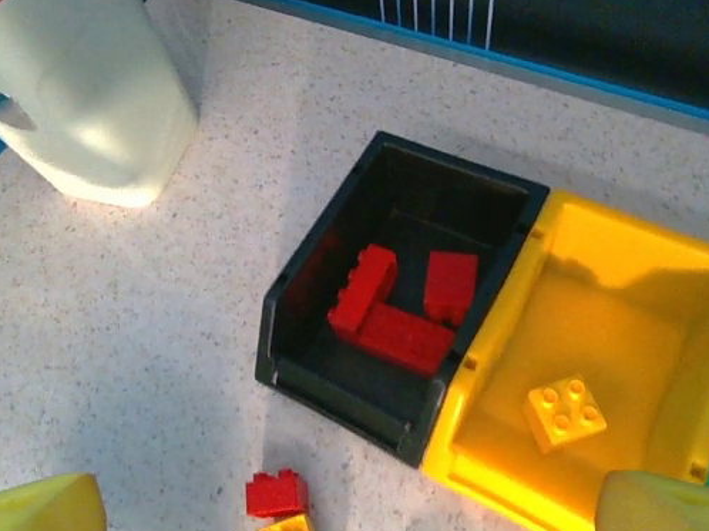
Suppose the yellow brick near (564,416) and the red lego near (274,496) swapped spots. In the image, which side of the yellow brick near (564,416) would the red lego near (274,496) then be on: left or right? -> Right.
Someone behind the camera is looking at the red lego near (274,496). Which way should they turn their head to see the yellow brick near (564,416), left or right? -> Right.
